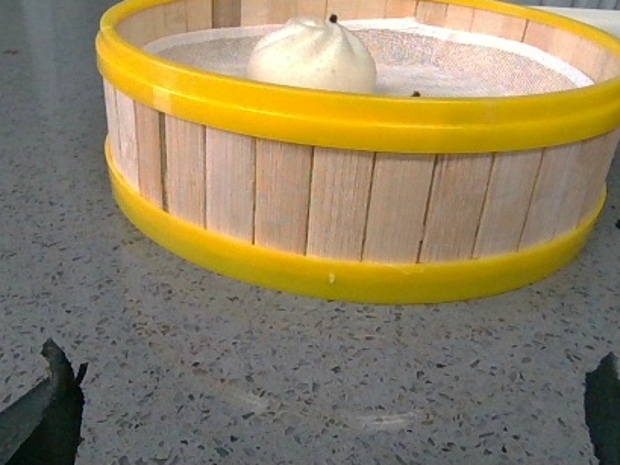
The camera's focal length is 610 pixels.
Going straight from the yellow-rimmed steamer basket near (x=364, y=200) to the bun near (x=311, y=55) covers 99mm.
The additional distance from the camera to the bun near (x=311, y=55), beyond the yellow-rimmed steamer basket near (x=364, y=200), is 74mm.
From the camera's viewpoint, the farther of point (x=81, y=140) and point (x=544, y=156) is point (x=81, y=140).
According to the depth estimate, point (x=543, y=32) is 311mm from the camera.
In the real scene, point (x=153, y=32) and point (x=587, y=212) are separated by 210mm, point to point.
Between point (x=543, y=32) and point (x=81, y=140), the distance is 237mm.
